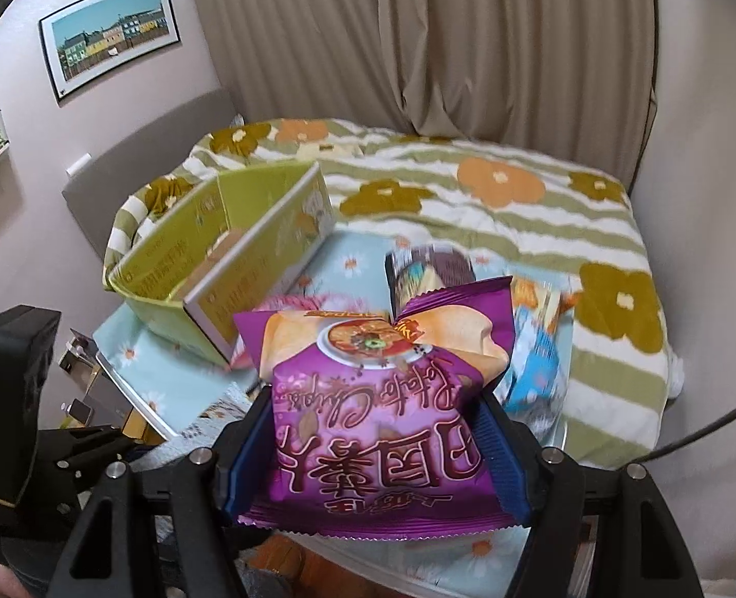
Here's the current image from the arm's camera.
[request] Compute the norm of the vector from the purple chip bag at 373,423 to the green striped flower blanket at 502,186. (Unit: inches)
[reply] 37.5 in
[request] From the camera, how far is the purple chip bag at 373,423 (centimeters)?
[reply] 8.1 cm
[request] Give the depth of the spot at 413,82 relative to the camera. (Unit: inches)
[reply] 40.2 in
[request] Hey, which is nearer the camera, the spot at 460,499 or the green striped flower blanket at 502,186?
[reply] the spot at 460,499
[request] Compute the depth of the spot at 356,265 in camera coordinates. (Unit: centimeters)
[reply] 46.5 cm
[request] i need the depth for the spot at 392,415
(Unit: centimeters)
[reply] 8.2 cm
